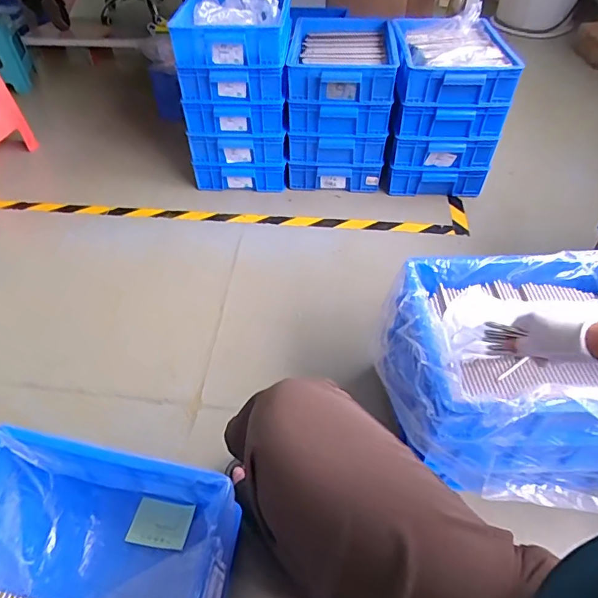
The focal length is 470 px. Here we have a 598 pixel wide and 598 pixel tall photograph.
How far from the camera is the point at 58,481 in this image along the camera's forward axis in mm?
784

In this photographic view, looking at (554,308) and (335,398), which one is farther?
(554,308)

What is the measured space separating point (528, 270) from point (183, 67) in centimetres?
95.9

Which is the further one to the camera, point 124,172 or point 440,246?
point 124,172

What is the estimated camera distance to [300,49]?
1.32m

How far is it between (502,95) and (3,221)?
4.723 feet

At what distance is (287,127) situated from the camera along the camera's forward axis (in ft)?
4.26

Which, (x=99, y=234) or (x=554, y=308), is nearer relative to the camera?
(x=554, y=308)

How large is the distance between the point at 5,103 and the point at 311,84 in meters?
1.05

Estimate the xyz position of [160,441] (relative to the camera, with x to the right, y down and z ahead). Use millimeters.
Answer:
(-302, 301, 1036)

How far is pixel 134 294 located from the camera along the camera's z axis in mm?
1127

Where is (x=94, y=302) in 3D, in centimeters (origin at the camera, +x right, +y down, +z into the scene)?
(-47.6, 0.1, 106.9)

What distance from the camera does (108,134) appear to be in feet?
5.19

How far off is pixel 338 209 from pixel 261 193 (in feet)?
0.82

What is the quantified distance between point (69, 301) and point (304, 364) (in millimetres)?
554

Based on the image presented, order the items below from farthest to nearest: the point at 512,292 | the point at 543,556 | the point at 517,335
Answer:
the point at 512,292 > the point at 517,335 > the point at 543,556

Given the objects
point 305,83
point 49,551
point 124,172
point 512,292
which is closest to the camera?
point 49,551

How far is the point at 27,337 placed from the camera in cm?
99.3

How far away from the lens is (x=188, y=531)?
0.74m

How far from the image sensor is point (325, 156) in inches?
53.71

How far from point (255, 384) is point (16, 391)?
0.52 metres

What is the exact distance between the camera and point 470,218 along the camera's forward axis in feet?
4.51

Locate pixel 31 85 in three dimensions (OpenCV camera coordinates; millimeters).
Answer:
(-1150, -920, 1867)
